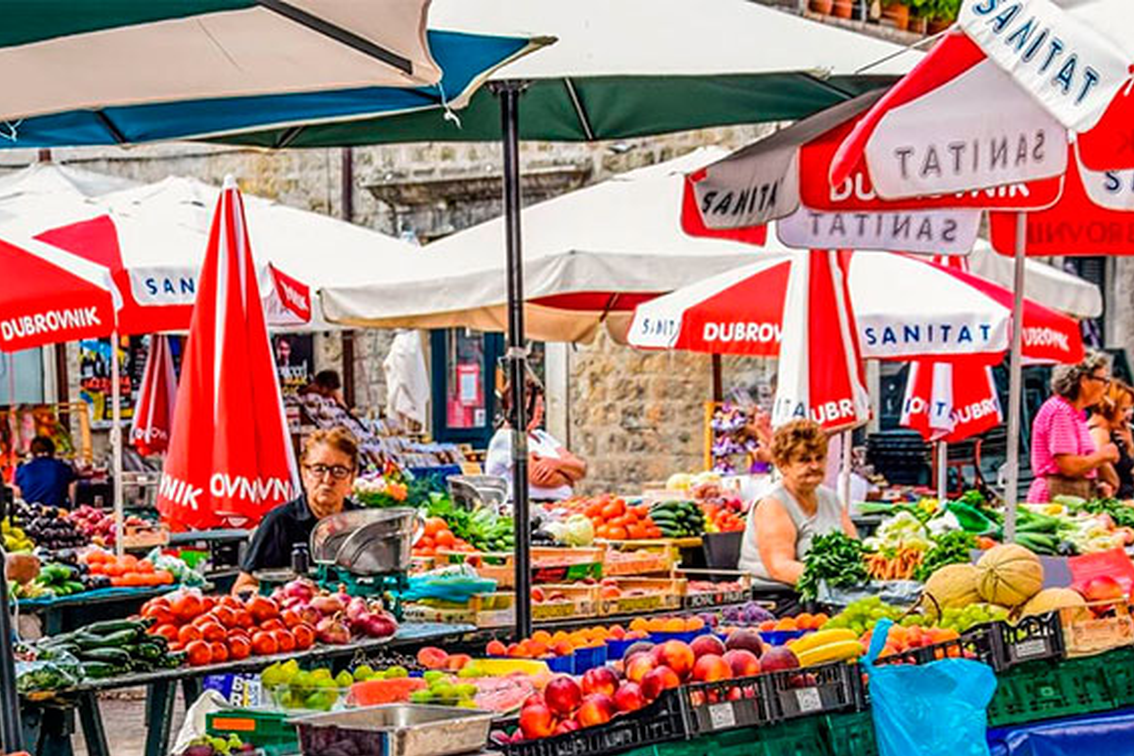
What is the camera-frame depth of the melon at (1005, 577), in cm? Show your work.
Opposite edges: (974, 568), (1043, 568)
Actual span parallel to the image plane ≈ 19.3 cm
Span in pixels = 1043 − 974 = 69 px
Focal length ≈ 2660 px
Depth = focal length × actual span / span in pixels = 2660 × 19.3 / 69 = 744.0 cm
